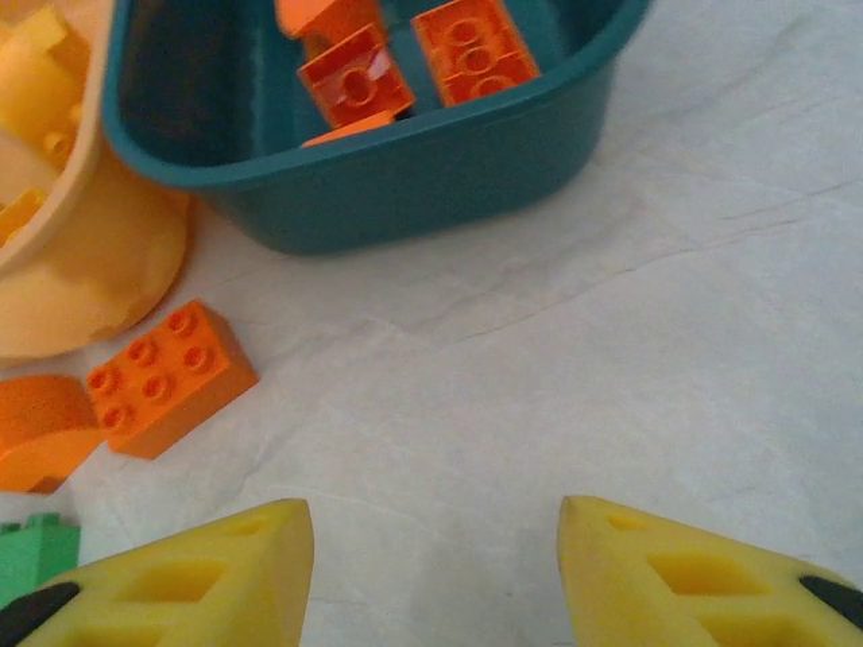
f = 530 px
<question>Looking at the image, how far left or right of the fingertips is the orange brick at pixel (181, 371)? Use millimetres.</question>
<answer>For the orange brick at pixel (181, 371): 82 millimetres left.</answer>
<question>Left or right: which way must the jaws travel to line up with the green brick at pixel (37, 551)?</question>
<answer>For the green brick at pixel (37, 551), it's left.</answer>
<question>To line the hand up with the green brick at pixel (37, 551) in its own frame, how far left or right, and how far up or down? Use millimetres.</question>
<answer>The sideways and vertical offset from the gripper's axis to the green brick at pixel (37, 551) is 124 millimetres left and 65 millimetres down.</answer>
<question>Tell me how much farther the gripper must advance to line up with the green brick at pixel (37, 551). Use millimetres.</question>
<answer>49 millimetres or so.</answer>
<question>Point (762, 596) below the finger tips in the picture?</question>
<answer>Yes.</answer>
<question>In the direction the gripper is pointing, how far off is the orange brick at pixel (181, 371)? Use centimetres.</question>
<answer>It's 8 centimetres.</answer>
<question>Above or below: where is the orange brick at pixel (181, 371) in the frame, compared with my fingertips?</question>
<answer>In the frame, the orange brick at pixel (181, 371) is above the fingertips.</answer>
